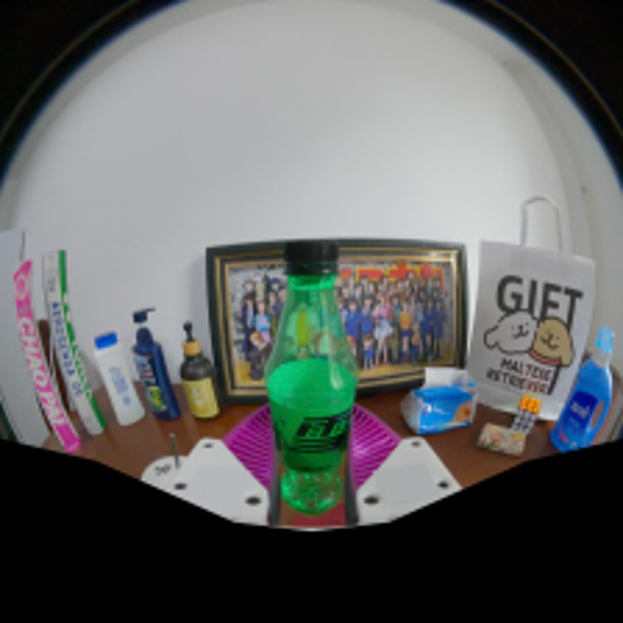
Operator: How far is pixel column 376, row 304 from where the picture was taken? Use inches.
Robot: 20.7 in
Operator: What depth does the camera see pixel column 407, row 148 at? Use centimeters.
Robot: 51.4 cm
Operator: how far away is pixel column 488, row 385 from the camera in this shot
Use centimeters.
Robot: 41.0 cm
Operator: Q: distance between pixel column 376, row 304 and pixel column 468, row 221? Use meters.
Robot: 0.403 m
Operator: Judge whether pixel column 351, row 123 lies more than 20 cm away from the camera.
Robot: yes
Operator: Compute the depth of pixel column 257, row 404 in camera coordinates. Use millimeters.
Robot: 512 mm
